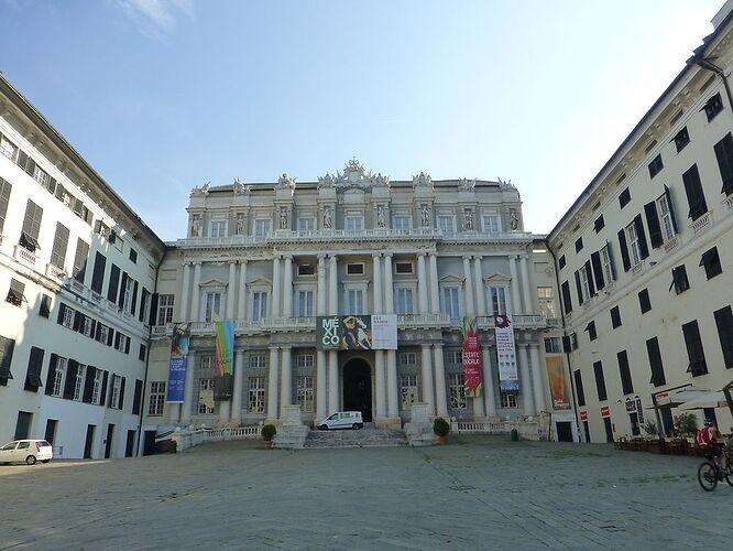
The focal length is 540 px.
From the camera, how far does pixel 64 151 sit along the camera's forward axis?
3005cm

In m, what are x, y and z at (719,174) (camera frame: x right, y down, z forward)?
(14.38, -4.11, 21.94)

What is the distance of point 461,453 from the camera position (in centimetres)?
2519

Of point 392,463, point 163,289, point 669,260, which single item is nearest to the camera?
point 392,463

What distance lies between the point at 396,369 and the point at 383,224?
12441 mm

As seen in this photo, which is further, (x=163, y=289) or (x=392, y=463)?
(x=163, y=289)

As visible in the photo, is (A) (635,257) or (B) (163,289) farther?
(B) (163,289)

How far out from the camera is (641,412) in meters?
28.7

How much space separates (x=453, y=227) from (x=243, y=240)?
59.6ft

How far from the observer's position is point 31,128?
2739 cm

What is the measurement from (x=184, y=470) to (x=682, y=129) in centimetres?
2581

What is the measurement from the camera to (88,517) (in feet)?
30.7

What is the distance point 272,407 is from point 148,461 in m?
15.8

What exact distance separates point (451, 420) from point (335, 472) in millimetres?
22783

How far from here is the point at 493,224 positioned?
4734cm

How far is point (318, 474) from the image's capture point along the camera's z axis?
1652cm

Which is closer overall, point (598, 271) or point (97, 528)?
point (97, 528)

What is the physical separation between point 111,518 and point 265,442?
2341 centimetres

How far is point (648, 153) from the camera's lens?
27.9 m

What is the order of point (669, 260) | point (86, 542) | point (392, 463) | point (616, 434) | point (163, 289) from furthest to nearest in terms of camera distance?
point (163, 289), point (616, 434), point (669, 260), point (392, 463), point (86, 542)

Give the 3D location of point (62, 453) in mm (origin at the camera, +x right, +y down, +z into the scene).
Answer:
(-16881, 9860, 29844)

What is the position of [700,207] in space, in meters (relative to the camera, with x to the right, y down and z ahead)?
(14.47, -2.93, 23.31)

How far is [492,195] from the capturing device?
47844mm
